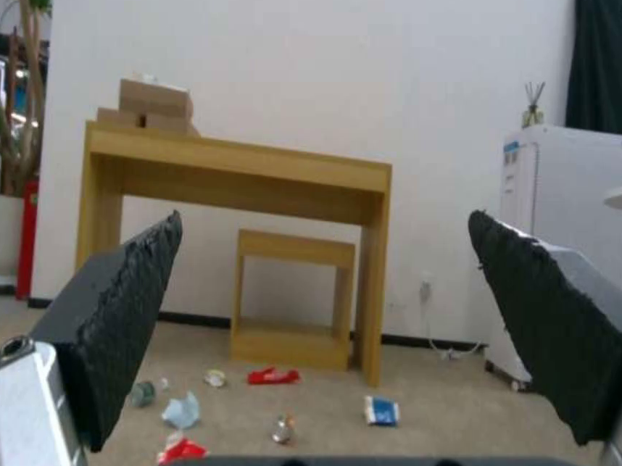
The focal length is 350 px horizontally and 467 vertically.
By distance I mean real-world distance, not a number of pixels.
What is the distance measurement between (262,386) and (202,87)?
140.1cm

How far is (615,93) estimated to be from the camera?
8.073ft

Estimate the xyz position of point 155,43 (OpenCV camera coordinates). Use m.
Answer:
(-0.944, -0.860, 2.066)

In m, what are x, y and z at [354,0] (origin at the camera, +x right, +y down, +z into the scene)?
(0.276, -1.112, 2.217)

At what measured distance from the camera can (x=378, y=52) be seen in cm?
224.6

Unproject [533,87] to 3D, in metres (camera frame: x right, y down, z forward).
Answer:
(1.505, -0.740, 2.394)

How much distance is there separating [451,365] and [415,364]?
0.220 m

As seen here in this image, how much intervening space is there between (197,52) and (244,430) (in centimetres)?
169.6

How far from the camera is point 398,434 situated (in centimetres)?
125.9

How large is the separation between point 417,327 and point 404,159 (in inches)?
32.53

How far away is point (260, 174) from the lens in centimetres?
156.3

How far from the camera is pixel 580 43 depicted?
2413 mm

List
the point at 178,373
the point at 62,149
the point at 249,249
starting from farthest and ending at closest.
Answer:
the point at 62,149 → the point at 249,249 → the point at 178,373

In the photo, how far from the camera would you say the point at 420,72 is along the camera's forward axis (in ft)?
7.500

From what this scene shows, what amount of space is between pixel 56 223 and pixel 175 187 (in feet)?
2.711

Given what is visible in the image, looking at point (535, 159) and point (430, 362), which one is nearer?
point (535, 159)

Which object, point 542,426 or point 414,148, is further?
point 414,148

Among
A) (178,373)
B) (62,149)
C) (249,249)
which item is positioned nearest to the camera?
(178,373)

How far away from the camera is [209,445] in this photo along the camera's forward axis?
1.039 metres

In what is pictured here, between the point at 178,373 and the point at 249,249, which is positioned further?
the point at 249,249

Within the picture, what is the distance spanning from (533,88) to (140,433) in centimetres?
271.0

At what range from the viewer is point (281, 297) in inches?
86.06

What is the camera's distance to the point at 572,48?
2.440 meters
